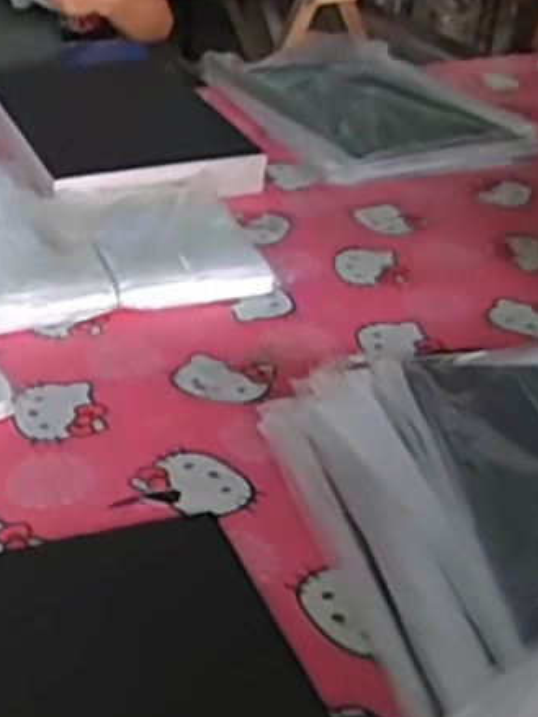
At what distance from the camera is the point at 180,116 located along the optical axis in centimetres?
147.3

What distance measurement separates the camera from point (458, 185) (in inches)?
55.45

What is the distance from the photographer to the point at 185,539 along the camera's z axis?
748 mm

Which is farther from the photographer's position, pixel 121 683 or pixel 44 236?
pixel 44 236

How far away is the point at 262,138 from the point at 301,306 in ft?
1.380

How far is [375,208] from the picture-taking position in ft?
4.158

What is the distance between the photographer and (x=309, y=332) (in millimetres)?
1016

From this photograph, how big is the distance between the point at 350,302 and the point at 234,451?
285 mm

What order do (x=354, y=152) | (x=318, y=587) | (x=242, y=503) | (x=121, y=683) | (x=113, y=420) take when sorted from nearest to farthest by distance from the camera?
(x=121, y=683) → (x=318, y=587) → (x=242, y=503) → (x=113, y=420) → (x=354, y=152)

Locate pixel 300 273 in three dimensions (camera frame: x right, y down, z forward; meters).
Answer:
(0.031, -0.086, 1.083)

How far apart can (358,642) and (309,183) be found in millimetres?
766

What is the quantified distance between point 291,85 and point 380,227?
1.290 feet

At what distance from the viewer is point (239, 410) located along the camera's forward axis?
0.888m

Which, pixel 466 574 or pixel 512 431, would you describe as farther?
pixel 512 431

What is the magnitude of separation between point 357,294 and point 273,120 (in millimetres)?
435

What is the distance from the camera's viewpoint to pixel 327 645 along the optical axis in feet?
2.243

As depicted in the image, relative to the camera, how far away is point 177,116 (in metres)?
1.475

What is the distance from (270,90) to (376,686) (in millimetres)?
1053

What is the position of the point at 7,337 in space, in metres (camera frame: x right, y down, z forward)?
(-0.239, -0.019, 0.966)

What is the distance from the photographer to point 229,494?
79.6cm

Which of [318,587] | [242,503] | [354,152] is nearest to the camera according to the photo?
[318,587]

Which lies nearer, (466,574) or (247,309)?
(466,574)

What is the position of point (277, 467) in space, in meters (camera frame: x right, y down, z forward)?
(0.005, 0.082, 0.818)
